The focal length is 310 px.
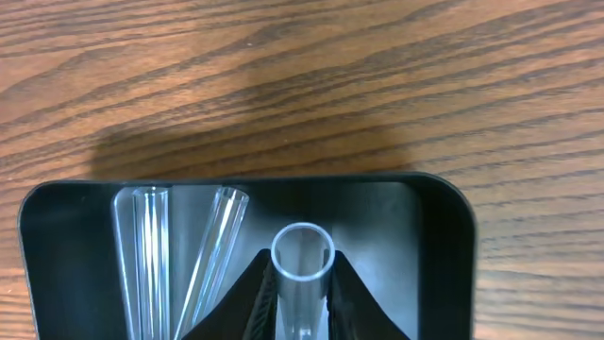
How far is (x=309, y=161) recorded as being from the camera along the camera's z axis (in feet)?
0.503

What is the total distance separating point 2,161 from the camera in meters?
0.184

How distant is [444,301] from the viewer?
13.1 centimetres

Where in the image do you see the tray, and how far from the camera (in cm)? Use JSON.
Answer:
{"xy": [444, 246], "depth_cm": 13.1}

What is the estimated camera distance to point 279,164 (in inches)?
6.12

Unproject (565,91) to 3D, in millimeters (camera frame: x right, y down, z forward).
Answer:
(116, -36, 135)

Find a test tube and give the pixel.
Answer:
(304, 289)

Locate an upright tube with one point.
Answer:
(302, 254)

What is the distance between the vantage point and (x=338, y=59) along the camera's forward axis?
0.482ft

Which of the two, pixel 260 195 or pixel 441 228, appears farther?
pixel 260 195

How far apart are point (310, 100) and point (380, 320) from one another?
11.0cm

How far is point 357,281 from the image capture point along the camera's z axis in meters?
0.077

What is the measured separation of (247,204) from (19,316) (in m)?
0.172

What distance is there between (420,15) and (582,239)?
0.417ft

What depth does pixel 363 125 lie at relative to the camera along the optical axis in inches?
5.83

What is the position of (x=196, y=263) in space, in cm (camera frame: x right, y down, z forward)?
(-5.8, 4.9, 16.8)

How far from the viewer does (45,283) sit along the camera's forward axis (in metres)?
0.140

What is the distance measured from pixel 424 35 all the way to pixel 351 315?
0.129m

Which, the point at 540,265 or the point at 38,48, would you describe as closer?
the point at 540,265
